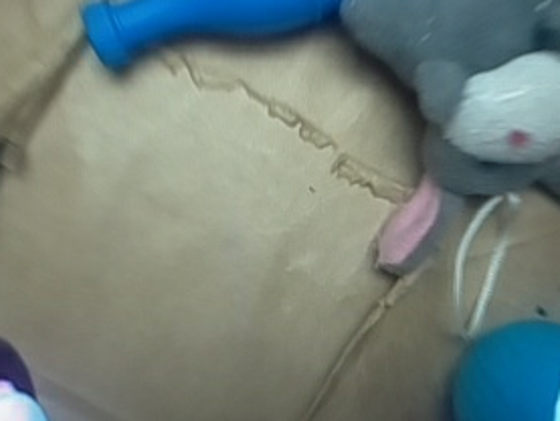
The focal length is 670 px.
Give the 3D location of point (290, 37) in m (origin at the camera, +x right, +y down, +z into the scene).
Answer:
(0.003, -0.048, 0.183)

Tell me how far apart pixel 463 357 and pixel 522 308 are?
0.024 meters

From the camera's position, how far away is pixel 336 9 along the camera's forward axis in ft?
0.537

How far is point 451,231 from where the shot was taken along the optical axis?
0.182 meters

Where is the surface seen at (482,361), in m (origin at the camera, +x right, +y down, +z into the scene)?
(0.051, 0.038, 0.171)

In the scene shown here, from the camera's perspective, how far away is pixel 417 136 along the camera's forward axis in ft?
0.608

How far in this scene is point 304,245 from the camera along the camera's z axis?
0.182 metres

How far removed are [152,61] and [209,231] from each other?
0.049 m

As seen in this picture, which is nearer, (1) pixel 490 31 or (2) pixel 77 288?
(1) pixel 490 31

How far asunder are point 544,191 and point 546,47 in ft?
0.173

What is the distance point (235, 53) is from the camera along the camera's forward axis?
181 millimetres

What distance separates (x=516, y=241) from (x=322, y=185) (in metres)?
0.057

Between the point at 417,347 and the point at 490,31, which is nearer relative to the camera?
the point at 490,31

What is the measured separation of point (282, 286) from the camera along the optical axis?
0.182 metres

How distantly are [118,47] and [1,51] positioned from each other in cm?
3.9

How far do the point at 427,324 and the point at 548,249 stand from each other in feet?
0.136

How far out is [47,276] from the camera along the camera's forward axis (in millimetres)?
176

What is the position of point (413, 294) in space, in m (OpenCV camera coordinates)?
(0.036, 0.023, 0.183)

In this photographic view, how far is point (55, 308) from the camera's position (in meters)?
0.176

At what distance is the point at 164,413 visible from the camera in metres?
0.179
